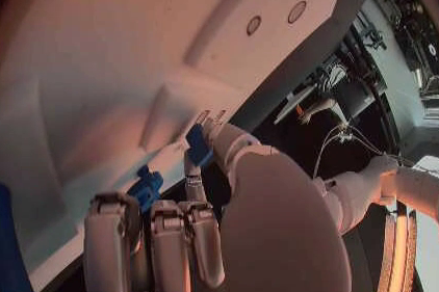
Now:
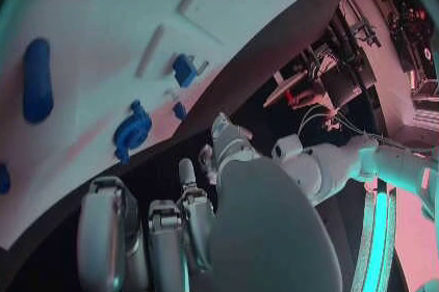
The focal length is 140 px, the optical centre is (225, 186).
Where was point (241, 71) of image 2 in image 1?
[257, 103]
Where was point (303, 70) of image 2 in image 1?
[312, 83]
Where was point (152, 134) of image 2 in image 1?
[165, 184]
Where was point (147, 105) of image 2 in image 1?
[156, 168]
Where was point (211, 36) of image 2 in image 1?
[229, 84]
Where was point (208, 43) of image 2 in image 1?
[226, 91]
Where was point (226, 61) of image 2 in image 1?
[243, 101]
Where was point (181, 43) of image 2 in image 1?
[193, 100]
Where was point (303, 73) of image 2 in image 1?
[313, 86]
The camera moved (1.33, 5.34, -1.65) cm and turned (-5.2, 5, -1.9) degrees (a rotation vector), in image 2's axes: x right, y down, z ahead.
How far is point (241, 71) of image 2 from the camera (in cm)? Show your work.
Match in image 1: (257, 103)
Lens distortion: too large to triangulate
Depth by eye ≈ 29.7 cm
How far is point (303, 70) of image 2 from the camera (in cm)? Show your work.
Match in image 1: (312, 83)
Lens distortion: too large to triangulate
Depth by eye ≈ 111.4 cm
